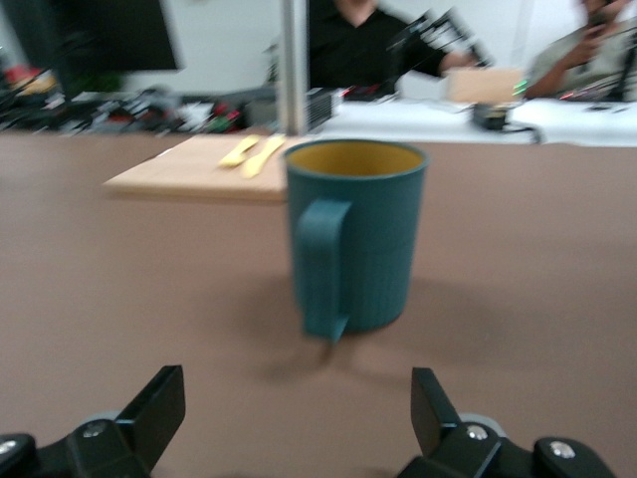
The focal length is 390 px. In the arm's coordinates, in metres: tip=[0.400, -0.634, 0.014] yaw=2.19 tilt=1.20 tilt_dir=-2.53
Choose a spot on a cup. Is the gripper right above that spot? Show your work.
Cup: pixel (354, 189)
Where the gripper would land: (299, 426)
Gap right in the image: about 0.027 m
Gap up in the image: about 0.057 m
Image right, in the arm's axes = (cos(yaw), sin(yaw)) = (cos(2.19), sin(2.19)) = (-0.580, 0.814)
Image up, in the arm's axes = (-sin(yaw), cos(yaw)) = (-0.814, -0.580)
Move = gap right * image right + gap up * image up = 0.027 * (-0.580, 0.814) + 0.057 * (-0.814, -0.580) = (-0.062, -0.011) m
Target = tip + move = (0.400, -0.634) + (-0.062, -0.011) = (0.338, -0.645) m
Length of the move = sqrt((-0.062)^2 + (-0.011)^2) = 0.063 m
Lined up (within 0.02 m)? 0.063 >= 0.02, so no
